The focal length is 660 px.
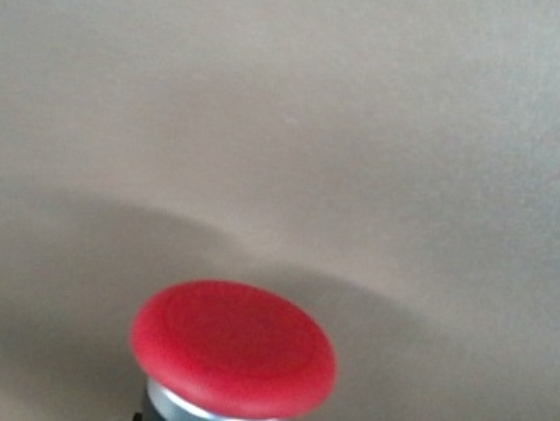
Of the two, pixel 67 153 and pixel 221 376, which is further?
pixel 67 153

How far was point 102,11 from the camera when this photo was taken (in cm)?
15.4

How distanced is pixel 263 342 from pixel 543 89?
0.089 m

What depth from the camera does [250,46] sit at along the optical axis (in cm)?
15.6

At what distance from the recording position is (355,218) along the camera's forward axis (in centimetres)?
16.8

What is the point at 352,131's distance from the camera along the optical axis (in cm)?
16.2

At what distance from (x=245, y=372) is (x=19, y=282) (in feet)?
0.280

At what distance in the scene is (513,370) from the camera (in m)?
0.179

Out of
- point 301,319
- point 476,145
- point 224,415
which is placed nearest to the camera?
point 224,415

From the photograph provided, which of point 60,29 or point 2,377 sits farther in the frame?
point 2,377

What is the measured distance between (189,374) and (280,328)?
25 mm

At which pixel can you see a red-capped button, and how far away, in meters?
(235, 347), 0.125 meters

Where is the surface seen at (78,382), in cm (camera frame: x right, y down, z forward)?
(-5.8, 4.9, 18.2)

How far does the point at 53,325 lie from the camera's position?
6.97 inches

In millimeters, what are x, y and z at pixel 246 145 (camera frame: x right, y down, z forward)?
(-8, -16, 163)

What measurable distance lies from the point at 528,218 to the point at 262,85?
0.073 meters

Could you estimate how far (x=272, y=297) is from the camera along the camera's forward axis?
14.5cm

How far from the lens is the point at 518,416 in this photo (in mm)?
183
